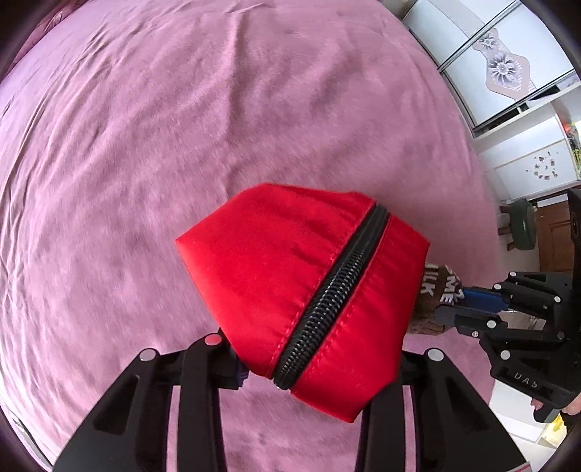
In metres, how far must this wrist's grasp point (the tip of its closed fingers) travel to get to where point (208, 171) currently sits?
0.100

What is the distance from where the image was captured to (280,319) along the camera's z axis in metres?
0.071

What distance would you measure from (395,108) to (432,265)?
0.162 m

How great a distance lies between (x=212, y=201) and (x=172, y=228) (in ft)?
0.105

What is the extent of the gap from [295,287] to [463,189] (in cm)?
24.1

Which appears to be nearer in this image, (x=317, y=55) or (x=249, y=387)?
(x=249, y=387)

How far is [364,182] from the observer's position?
0.161 metres

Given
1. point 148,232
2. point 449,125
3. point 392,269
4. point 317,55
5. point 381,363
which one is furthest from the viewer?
point 449,125

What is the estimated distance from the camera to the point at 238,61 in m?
0.150

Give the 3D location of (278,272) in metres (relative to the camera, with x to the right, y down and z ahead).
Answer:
(-0.005, 0.011, 0.079)

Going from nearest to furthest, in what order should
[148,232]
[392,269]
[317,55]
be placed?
1. [392,269]
2. [148,232]
3. [317,55]

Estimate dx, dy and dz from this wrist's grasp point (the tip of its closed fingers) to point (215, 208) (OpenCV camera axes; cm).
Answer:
(-4.9, -5.7, 0.6)

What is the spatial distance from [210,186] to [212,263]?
76 millimetres

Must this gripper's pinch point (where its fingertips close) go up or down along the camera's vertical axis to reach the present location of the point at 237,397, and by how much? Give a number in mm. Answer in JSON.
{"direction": "down", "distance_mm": 73}

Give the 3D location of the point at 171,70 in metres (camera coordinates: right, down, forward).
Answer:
(-0.111, -0.158, 0.137)

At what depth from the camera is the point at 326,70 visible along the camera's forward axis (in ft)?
0.548

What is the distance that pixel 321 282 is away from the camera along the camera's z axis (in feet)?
0.252

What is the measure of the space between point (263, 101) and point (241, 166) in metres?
0.063

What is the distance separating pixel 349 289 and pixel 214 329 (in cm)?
9.6

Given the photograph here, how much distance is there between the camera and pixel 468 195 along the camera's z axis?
19.6 centimetres

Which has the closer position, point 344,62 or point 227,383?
point 227,383

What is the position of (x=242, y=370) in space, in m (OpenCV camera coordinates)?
(-0.018, 0.046, 0.070)

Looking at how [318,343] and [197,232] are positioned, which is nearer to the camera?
[318,343]

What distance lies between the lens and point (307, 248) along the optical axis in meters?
0.085

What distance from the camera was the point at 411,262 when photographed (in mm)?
86

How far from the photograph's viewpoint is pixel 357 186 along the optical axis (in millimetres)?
159

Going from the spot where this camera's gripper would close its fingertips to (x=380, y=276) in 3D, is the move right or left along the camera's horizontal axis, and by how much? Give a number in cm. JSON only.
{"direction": "right", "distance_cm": 3.4}
